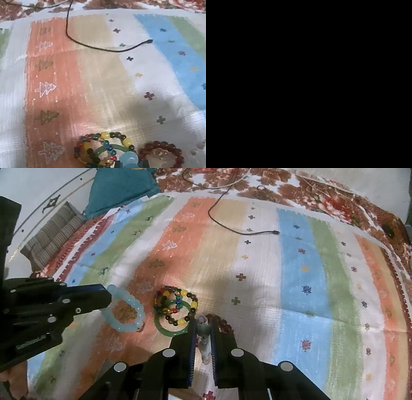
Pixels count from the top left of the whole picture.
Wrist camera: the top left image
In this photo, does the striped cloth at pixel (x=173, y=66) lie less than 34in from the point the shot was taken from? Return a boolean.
true
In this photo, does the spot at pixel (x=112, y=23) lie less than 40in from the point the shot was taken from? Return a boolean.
true
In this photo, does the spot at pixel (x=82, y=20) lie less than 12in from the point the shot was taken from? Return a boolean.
false
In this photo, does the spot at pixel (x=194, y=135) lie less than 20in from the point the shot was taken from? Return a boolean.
true
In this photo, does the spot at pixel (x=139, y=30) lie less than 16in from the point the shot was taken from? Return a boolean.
false
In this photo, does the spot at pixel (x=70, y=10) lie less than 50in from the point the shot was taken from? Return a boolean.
true
